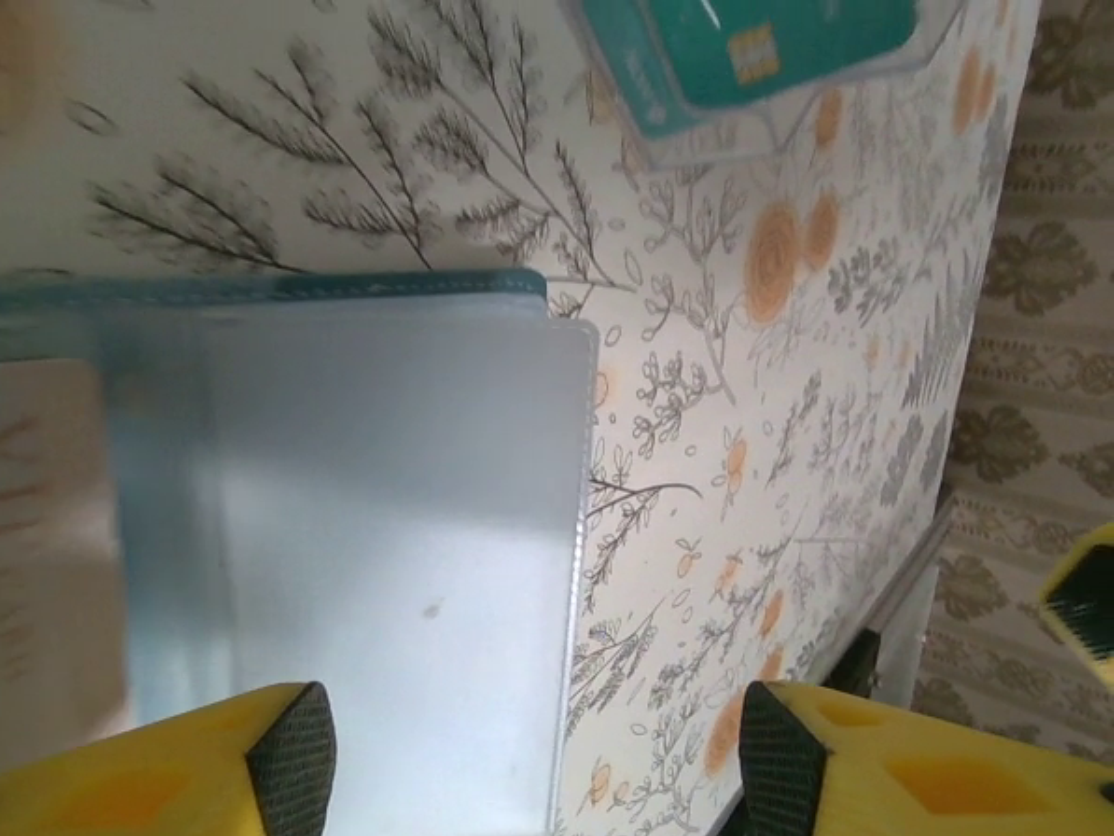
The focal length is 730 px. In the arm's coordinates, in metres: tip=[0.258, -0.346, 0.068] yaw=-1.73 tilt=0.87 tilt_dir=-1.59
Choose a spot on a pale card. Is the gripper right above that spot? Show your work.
Pale card: pixel (12, 502)
Going straight down, the gripper lands at: (333, 601)
Offset right in the picture: about -0.040 m
Offset up in the picture: about 0.032 m
Picture right, in the arm's axes = (cos(yaw), sin(yaw)) = (cos(-1.73), sin(-1.73)) = (-0.159, -0.987)
Picture up, in the arm's axes = (-sin(yaw), cos(yaw)) = (0.987, -0.159)
Move = offset right * picture right + offset up * picture up = -0.040 * (-0.159, -0.987) + 0.032 * (0.987, -0.159) = (0.038, 0.034) m
Goal = tip + move = (0.258, -0.346) + (0.038, 0.034) = (0.296, -0.312) m
Distance to move = sqrt(0.038^2 + 0.034^2) = 0.051 m
Lined up (within 0.02 m)? 0.051 >= 0.02, so no
